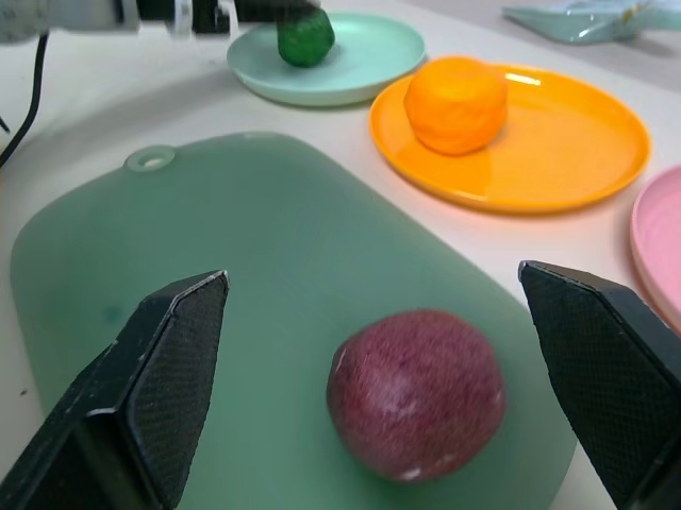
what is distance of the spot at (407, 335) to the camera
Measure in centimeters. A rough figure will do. Depth: 14 cm.
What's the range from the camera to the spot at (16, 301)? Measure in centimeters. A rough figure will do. Estimated at 23 cm.
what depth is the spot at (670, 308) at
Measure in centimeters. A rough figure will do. Looks like 20 cm.
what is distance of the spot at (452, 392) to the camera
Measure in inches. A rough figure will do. Estimated at 5 in.
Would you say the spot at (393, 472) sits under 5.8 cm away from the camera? No
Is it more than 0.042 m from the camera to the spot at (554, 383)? Yes
